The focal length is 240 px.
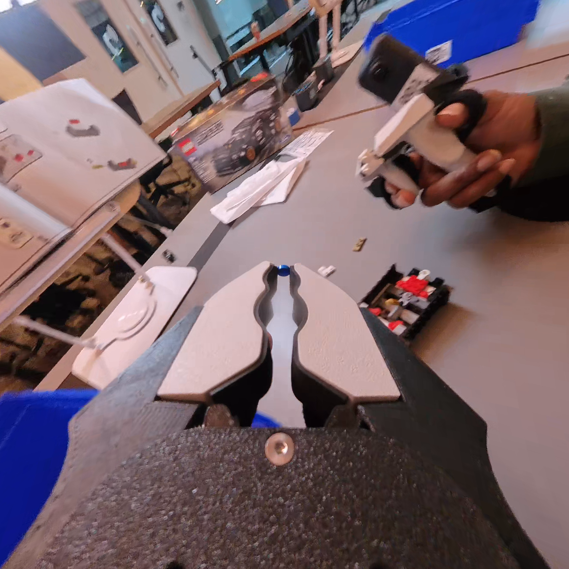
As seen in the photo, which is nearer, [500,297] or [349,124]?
[500,297]

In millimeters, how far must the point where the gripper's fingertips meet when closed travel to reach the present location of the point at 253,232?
315

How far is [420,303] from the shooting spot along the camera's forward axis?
227 mm

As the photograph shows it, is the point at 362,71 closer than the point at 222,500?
No

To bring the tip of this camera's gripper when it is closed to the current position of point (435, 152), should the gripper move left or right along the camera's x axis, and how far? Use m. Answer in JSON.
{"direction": "right", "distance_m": 0.116}

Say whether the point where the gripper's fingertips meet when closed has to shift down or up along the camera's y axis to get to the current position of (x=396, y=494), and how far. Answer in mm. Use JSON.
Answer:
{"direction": "down", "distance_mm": 48}

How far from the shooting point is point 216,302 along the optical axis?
0.314ft

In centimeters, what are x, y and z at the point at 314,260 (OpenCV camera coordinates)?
(4.2, -3.3, 33.6)

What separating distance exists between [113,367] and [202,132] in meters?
0.490

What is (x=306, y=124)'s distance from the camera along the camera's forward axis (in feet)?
2.138

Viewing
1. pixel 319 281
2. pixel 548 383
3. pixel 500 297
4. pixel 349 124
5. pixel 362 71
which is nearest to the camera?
pixel 319 281

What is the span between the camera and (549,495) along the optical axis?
142 mm

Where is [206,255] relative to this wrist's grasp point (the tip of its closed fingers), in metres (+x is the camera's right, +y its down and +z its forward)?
(-0.149, -0.047, 0.316)

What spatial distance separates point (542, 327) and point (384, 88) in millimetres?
272

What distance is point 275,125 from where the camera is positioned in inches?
22.70

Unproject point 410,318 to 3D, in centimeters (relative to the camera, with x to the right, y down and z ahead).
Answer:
(12.1, 3.3, 22.9)

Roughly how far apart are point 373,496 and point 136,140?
45.3 cm

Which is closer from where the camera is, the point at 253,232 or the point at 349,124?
the point at 253,232

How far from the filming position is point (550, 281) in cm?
20.7

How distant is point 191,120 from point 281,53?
5694 millimetres

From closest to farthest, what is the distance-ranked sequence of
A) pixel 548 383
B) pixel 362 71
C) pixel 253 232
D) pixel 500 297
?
pixel 548 383
pixel 500 297
pixel 362 71
pixel 253 232

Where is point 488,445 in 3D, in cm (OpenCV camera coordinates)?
(14.0, 11.0, 16.4)

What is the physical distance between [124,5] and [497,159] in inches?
240.90

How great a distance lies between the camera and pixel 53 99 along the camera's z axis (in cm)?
28.9

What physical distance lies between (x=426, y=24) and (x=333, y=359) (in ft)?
2.311

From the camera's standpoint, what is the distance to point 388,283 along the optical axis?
0.254 metres

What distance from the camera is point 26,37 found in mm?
360
